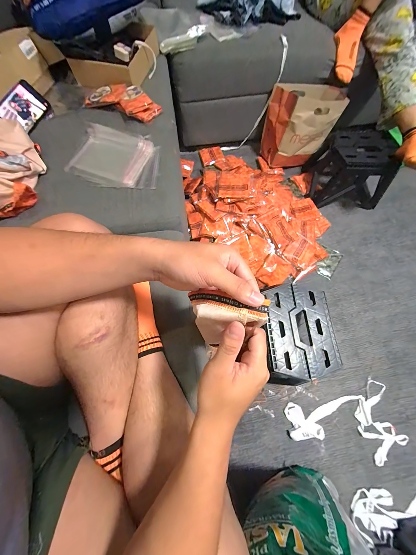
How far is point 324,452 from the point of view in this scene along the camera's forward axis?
68.5 centimetres

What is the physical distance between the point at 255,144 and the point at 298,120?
291 millimetres

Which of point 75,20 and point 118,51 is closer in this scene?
point 75,20

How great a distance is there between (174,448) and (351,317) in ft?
2.757

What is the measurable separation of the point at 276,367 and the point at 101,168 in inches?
29.62

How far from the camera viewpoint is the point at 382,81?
824 millimetres

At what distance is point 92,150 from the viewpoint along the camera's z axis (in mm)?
598

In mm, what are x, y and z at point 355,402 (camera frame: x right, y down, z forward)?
(531, 451, 736)

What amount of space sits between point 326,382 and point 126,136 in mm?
1062

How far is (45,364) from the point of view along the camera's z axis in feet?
1.069

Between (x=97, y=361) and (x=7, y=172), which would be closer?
(x=97, y=361)

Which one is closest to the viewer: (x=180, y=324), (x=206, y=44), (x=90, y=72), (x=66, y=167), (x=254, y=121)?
(x=180, y=324)

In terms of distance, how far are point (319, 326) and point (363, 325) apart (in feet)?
1.219

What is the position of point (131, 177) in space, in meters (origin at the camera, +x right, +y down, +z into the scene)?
(-0.211, -0.278, 0.565)

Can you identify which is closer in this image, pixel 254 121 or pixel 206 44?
pixel 206 44

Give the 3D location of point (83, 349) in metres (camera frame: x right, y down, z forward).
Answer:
(-0.186, 0.107, 0.305)

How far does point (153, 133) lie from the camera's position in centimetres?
61.4

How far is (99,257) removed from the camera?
0.753 feet

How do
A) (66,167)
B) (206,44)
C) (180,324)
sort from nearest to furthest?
1. (180,324)
2. (66,167)
3. (206,44)

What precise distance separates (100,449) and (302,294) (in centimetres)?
61.1

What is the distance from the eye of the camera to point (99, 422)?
13.49 inches

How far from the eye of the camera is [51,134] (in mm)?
612

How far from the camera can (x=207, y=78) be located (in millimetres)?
881
